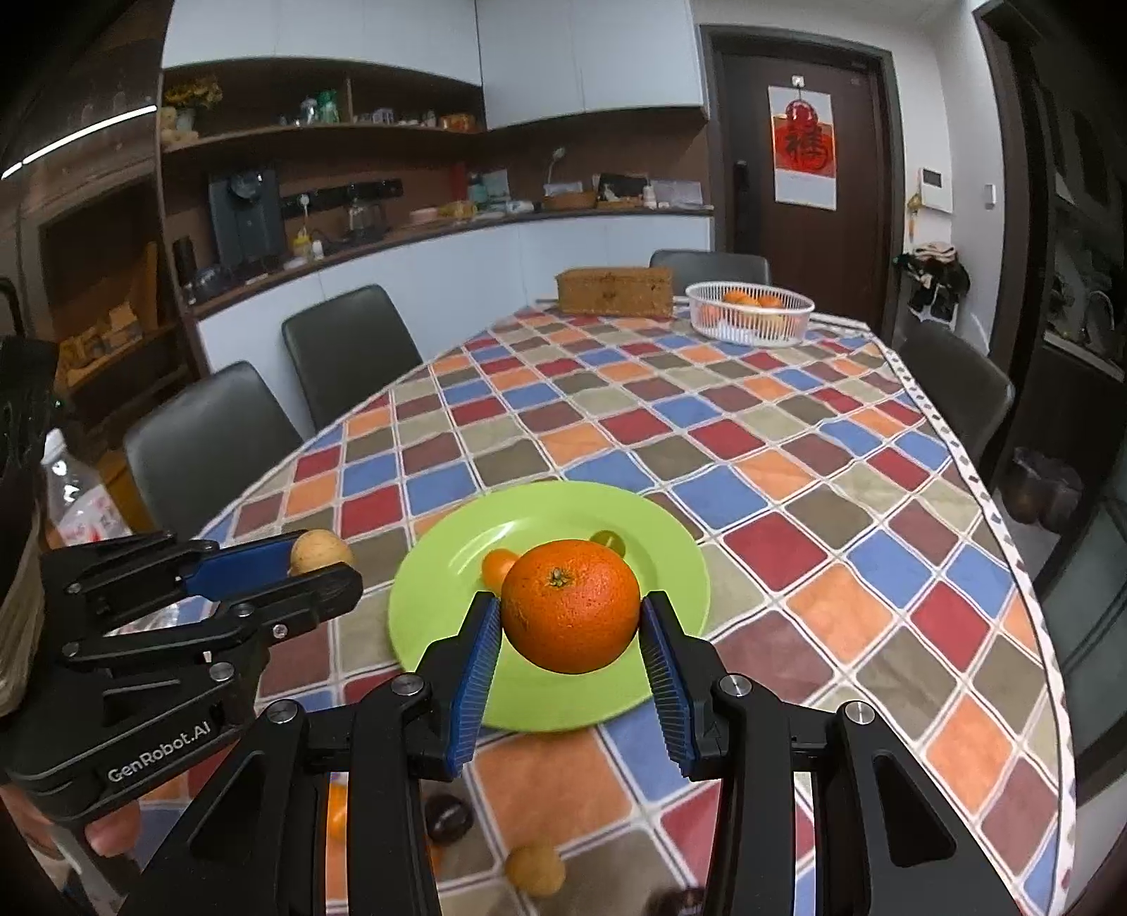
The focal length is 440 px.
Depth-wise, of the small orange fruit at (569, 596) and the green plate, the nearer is the small orange fruit.
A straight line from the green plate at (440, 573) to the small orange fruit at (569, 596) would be nine inches long.
